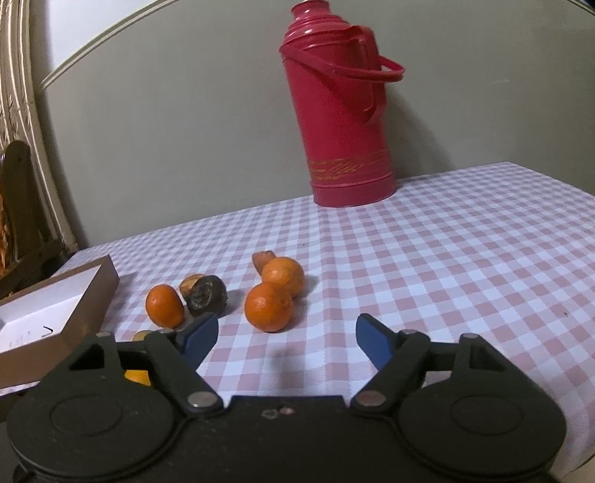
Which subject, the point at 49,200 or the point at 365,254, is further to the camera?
the point at 49,200

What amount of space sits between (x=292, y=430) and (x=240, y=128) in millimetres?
568

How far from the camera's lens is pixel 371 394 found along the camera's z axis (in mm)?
58

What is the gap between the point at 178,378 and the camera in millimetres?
63

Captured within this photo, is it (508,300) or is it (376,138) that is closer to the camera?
(508,300)

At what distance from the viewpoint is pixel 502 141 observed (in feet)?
1.62

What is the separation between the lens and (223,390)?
0.536 ft

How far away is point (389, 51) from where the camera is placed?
455mm

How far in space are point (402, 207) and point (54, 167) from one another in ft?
2.88

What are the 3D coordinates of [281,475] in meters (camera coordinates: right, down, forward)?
(-0.002, 0.038, 0.035)

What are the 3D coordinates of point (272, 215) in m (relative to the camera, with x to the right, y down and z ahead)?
(-0.043, -0.045, 0.488)

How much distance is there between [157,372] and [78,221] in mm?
830

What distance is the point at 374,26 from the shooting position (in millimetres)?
436

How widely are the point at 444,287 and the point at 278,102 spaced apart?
0.46 meters

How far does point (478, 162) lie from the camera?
0.52m

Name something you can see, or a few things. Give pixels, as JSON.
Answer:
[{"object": "dark wooden chair", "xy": [11, 220]}]

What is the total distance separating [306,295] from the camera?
0.813 ft

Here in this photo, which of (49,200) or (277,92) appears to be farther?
(49,200)
